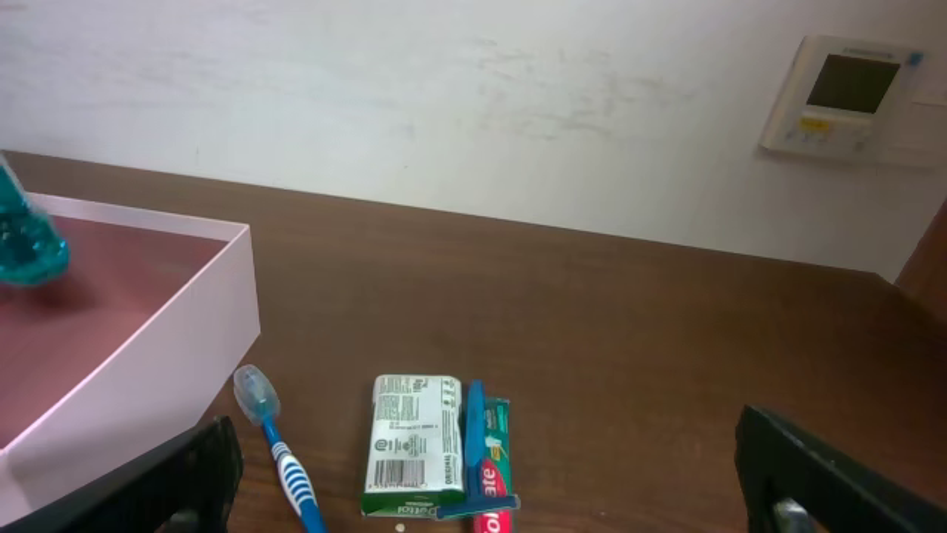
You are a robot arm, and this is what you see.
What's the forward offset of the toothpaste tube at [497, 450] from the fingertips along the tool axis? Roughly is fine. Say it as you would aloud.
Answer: Fourteen centimetres
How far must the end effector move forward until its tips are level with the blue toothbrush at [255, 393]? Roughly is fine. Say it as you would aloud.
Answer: Sixteen centimetres
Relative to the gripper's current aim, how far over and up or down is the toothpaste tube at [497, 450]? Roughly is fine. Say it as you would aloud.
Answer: Two centimetres to the right / fourteen centimetres down
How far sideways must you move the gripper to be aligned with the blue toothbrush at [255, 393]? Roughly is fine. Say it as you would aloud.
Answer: Thirteen centimetres to the left
